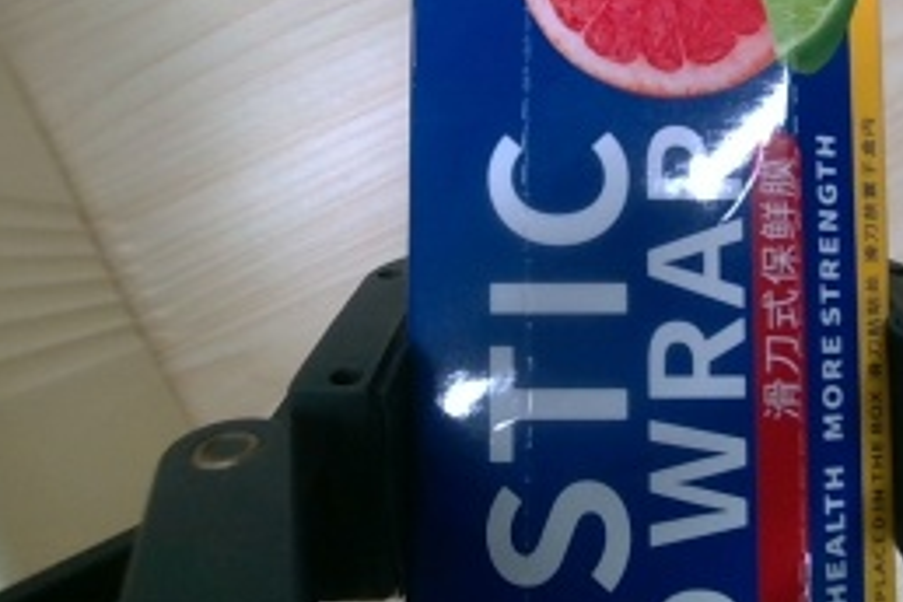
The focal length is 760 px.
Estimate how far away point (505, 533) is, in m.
0.08
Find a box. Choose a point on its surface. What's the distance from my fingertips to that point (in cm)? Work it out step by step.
Where the fingertips would meet: pixel (628, 309), depth ≈ 11.4 cm
Box: pixel (652, 509), depth ≈ 8.0 cm
Ahead = object depth − fingertip depth = 8.0 − 11.4 = -3.4 cm
Right of the fingertips ≈ 0.0 cm
Down from the fingertips ≈ 1.9 cm
Total distance = √(ahead² + right² + down²) = √((-3.4)² + 0.0² + 1.9²) = 3.9 cm
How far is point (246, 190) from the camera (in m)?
0.28
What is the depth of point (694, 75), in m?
0.08
